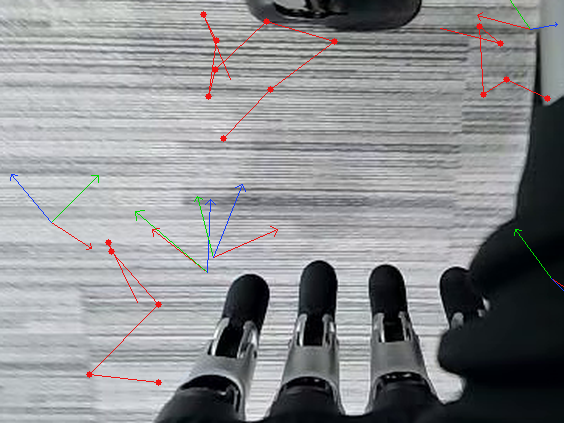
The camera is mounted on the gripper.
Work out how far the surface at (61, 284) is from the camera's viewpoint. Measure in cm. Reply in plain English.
The depth of the surface at (61, 284) is 68.0 centimetres.
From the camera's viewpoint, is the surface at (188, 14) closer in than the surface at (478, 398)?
Nope.
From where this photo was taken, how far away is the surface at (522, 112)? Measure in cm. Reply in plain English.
Relative to the camera, the surface at (522, 112) sits at a depth of 53.0 centimetres.
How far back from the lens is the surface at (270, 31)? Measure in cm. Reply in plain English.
The surface at (270, 31) sits 53.4 centimetres from the camera.
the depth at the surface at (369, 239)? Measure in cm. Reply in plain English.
As far as I can tell, the surface at (369, 239) is 60.9 centimetres from the camera.
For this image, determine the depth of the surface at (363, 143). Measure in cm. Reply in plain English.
The surface at (363, 143) lies at roughly 56.8 centimetres from the camera.
